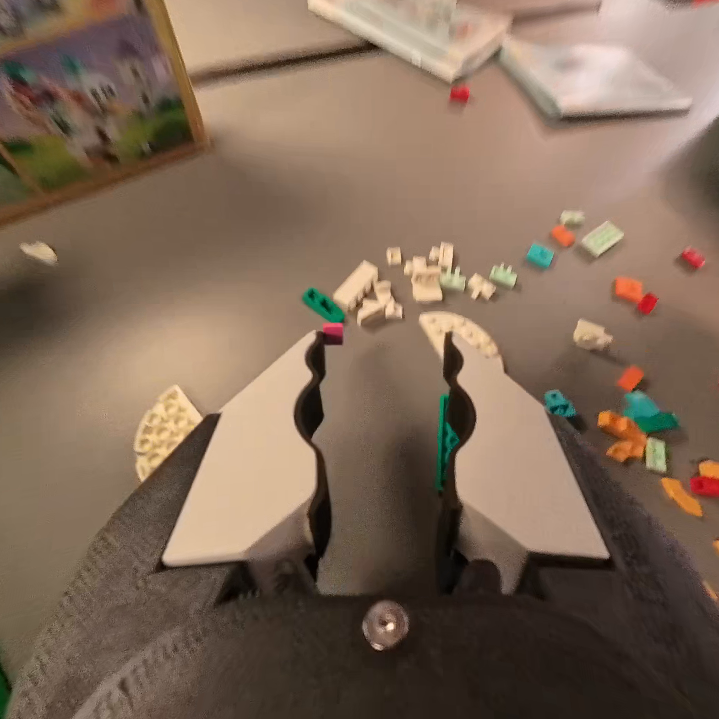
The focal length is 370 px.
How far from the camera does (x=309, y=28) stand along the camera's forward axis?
36.9 cm

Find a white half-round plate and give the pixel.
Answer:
(465, 333)

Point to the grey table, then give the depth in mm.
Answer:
(378, 181), 271 mm

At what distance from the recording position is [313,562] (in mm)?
140

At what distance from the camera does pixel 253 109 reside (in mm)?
298

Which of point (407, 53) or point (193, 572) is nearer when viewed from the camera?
point (193, 572)

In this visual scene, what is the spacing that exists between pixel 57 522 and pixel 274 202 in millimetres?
203

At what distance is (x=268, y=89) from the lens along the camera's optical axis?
31.3 centimetres

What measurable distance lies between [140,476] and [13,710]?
7.7 centimetres

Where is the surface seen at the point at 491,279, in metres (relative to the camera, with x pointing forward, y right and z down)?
(0.232, 0.085, -0.051)

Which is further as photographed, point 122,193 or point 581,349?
point 122,193

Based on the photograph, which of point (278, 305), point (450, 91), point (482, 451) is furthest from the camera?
point (450, 91)

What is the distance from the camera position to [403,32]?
1.216ft

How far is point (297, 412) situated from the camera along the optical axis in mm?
94

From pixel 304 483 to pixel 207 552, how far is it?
20 mm

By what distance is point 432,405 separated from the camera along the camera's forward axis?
187 millimetres

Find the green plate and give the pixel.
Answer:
(444, 443)

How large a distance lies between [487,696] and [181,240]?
0.809 feet

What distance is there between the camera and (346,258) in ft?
0.763

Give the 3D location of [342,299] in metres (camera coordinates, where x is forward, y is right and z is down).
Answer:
(0.206, -0.008, -0.032)
